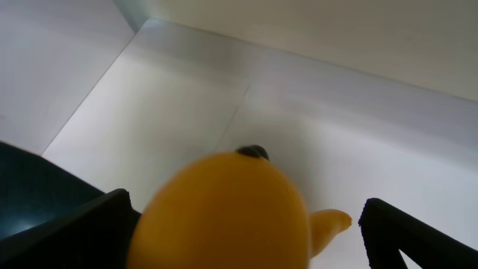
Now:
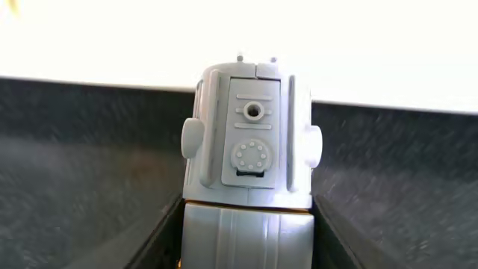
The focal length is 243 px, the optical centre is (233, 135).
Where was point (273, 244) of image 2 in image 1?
moved
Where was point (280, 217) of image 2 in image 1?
moved
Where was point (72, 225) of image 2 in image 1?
out of view
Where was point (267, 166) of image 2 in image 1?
moved
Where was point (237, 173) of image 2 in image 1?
moved
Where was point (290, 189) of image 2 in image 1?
moved
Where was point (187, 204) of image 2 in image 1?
on the gripper
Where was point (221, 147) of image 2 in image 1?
moved
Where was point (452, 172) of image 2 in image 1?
out of view
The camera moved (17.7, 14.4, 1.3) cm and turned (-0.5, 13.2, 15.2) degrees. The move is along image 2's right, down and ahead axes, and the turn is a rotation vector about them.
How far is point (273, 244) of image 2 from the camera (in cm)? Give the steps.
Match in image 1: it moved, so can't triangulate
Estimated depth ≈ 7.1 cm
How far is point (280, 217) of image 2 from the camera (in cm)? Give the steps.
Match in image 1: it moved, so can't triangulate
Estimated depth ≈ 7.4 cm
